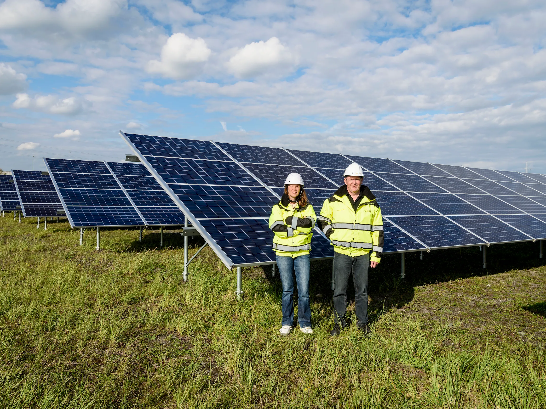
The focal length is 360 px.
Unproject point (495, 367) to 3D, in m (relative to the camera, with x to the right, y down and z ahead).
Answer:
(3.05, 2.23, 4.91)

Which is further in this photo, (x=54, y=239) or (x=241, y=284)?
(x=54, y=239)

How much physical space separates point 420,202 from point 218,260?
6716 millimetres

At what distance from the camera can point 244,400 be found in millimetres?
4237

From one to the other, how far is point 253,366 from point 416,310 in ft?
14.6

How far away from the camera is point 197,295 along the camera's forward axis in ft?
25.0

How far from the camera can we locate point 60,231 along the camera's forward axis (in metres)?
18.9

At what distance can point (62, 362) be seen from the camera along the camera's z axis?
197 inches

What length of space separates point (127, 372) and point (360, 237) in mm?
3939

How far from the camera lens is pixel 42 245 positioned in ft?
46.3

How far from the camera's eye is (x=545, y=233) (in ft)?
36.3

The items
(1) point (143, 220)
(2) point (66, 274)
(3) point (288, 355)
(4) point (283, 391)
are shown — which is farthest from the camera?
(1) point (143, 220)

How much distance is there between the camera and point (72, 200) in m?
15.1

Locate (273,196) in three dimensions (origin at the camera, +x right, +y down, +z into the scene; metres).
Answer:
(0.01, -0.21, 8.95)

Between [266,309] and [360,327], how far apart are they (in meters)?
1.86

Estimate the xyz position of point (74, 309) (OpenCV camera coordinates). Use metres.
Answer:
(-3.76, 1.99, 6.92)

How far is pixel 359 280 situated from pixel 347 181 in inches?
66.4

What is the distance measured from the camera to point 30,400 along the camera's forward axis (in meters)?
4.07

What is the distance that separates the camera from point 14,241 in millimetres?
14821

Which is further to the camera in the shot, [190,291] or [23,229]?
[23,229]

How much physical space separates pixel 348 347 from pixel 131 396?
3032 mm

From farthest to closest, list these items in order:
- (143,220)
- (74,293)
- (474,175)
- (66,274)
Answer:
(474,175) → (143,220) → (66,274) → (74,293)

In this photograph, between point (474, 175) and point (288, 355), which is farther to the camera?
point (474, 175)
